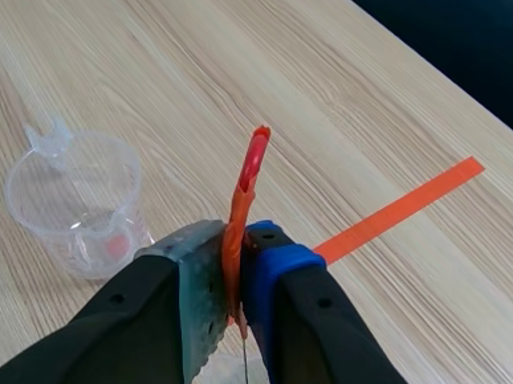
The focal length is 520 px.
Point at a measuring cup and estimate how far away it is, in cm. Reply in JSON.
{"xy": [72, 191], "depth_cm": 45.8}
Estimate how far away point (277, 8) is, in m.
0.621
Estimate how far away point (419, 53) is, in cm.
61.1
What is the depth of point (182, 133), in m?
0.507
